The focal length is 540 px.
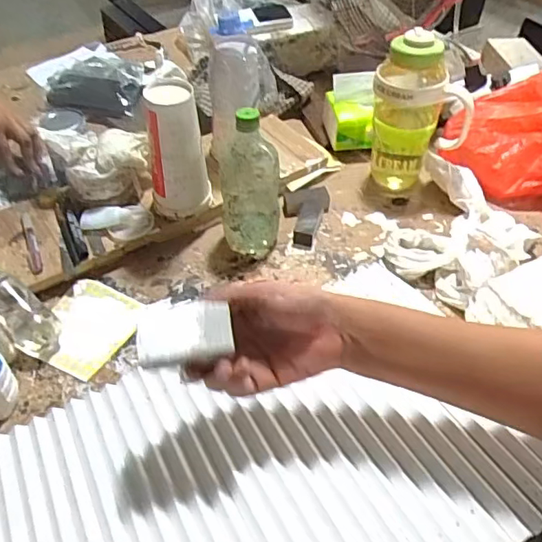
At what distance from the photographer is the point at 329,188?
0.837 metres

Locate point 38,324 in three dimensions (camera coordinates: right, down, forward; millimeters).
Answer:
(-271, 63, 632)

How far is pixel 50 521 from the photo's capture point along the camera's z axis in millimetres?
415

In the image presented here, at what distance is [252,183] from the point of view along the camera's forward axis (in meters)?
0.675

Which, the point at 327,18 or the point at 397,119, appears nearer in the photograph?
the point at 397,119

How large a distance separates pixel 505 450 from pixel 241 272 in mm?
394

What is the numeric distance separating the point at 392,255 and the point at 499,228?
0.462 feet

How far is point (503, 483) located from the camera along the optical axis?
420 mm

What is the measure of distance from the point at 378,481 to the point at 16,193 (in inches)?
26.24

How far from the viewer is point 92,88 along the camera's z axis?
0.938m

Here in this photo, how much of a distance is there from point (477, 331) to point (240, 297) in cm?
17.9

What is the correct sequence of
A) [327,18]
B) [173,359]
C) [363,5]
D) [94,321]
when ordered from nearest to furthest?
1. [173,359]
2. [94,321]
3. [327,18]
4. [363,5]

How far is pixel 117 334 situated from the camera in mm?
662

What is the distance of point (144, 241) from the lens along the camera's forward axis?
2.421ft

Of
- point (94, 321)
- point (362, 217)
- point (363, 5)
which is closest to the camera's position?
point (94, 321)

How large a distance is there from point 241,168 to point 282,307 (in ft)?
0.965

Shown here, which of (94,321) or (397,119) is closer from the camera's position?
(94,321)

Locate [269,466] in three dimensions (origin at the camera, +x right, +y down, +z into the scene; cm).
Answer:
(-0.1, 15.7, 43.5)

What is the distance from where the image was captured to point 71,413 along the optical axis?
476mm

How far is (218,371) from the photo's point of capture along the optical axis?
398 millimetres

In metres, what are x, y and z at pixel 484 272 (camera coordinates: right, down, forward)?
(0.247, 0.002, 0.625)

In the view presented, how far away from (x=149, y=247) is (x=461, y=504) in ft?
1.652

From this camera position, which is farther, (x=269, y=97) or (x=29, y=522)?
(x=269, y=97)
